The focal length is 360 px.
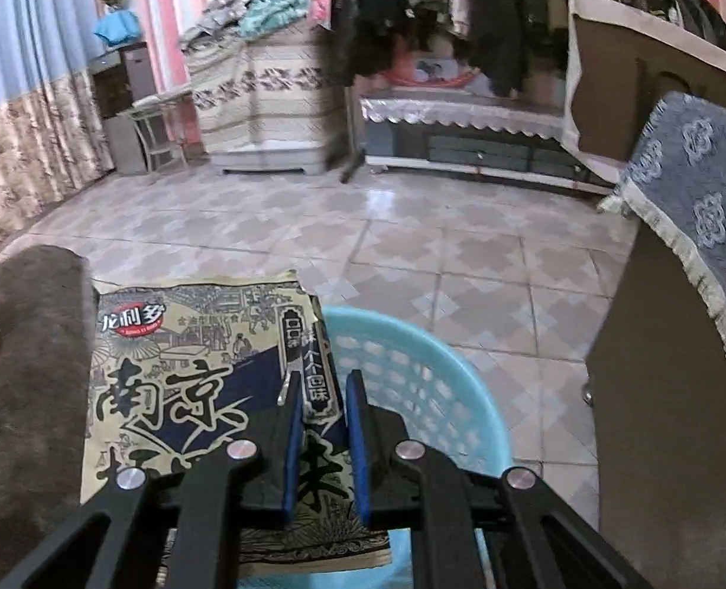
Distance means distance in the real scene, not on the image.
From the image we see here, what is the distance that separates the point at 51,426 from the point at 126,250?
147.0 cm

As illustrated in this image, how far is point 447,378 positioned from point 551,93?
205.9 centimetres

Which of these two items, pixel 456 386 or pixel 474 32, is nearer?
pixel 456 386

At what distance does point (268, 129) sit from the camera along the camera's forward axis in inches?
67.71

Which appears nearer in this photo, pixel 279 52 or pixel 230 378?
pixel 230 378

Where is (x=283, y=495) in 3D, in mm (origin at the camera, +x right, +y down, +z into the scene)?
(-15, 40, 63)

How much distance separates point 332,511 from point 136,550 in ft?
0.20

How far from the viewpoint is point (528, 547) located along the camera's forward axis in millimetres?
48

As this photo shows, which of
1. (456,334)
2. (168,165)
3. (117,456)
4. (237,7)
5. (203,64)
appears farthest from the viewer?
(168,165)

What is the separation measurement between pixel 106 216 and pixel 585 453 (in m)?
2.41

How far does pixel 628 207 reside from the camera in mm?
494

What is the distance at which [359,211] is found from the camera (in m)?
1.52

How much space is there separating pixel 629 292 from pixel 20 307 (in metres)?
0.96

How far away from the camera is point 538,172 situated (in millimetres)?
1615

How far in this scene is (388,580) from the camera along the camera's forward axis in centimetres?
29.2

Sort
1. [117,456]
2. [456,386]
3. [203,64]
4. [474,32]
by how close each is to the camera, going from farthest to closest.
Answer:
1. [203,64]
2. [474,32]
3. [456,386]
4. [117,456]

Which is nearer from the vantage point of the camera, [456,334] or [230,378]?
[230,378]

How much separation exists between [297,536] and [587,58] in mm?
1601

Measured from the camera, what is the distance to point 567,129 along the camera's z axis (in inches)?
48.94

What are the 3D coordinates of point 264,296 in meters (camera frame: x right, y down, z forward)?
(-0.037, 0.001, 0.135)

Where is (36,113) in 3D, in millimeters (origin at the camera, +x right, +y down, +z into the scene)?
(-2242, -1282, 1522)

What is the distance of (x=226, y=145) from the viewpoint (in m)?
1.82

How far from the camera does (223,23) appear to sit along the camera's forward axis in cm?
134.4
